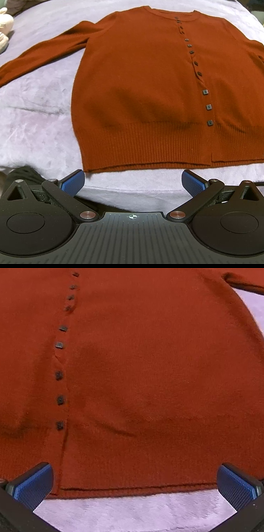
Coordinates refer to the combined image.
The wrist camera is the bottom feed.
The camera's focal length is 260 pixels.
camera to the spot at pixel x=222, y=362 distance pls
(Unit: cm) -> 27.9
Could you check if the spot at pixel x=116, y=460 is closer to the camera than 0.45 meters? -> yes
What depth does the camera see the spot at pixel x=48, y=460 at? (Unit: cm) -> 25.3
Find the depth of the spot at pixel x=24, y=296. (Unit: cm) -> 37.7
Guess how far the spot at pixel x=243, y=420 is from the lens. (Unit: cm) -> 24.7
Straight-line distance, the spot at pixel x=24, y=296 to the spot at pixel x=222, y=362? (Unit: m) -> 0.317
